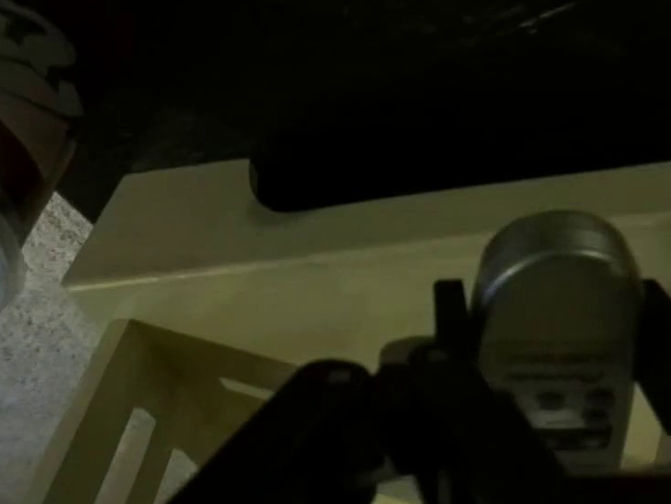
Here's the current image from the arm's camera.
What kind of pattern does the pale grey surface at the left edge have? A fine speckled pattern
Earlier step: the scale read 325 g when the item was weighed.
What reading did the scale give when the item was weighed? 325 g
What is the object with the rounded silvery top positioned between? It is between the two dark fingers of the gripper.
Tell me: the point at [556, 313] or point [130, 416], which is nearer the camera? the point at [556, 313]
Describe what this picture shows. In a dim scene, a dark gripper is around a can-like object with a rounded silvery top, above a pale surface with a slatted crate-like container at the lower left.
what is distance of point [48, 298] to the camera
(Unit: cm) 126.8 cm
